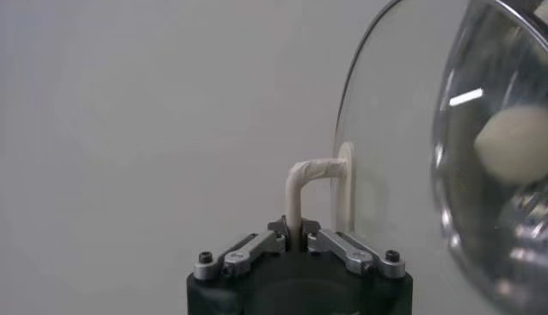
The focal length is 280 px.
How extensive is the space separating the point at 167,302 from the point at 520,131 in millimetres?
584

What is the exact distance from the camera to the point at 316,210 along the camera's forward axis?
545 mm

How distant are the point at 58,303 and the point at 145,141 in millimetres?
342

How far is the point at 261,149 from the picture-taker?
565 mm

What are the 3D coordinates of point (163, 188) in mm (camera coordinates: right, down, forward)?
(-220, 62, 559)

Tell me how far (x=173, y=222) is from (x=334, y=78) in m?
0.430

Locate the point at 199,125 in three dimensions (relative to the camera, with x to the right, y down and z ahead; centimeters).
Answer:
(-15.2, -6.5, 57.7)

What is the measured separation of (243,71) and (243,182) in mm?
230

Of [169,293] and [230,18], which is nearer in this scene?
[169,293]

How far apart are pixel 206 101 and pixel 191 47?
124 mm

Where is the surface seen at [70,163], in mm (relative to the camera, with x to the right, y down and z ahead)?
(-412, 11, 569)

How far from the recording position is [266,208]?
548 mm

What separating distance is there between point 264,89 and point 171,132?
0.682 ft

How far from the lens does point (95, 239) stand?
1.792 ft

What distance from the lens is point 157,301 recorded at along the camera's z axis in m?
0.528

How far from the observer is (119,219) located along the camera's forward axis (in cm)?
55.2

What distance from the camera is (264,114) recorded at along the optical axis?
575mm

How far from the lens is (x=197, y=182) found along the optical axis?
560 mm

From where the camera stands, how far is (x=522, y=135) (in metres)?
0.245
